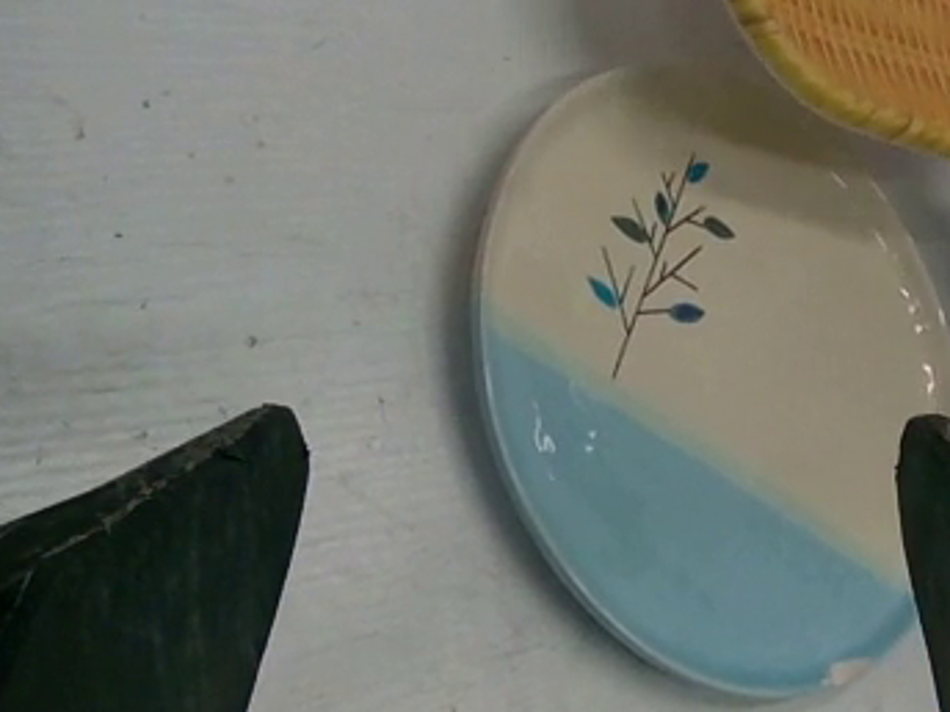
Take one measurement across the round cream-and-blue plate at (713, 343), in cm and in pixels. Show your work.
Real size: about 20.8 cm
Edges: (718, 70), (718, 688)
Size in the image = 688 - 70 = 618 px
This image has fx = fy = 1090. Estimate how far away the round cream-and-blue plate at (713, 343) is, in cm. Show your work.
Distance = focal length * real size / size in the image = 1090 * 20.8 / 618 = 36.7 cm
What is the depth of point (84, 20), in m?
0.26
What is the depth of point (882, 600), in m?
0.36
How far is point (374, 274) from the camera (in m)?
0.29
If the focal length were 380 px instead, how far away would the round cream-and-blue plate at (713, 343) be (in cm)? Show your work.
Distance = focal length * real size / size in the image = 380 * 20.8 / 618 = 12.8 cm
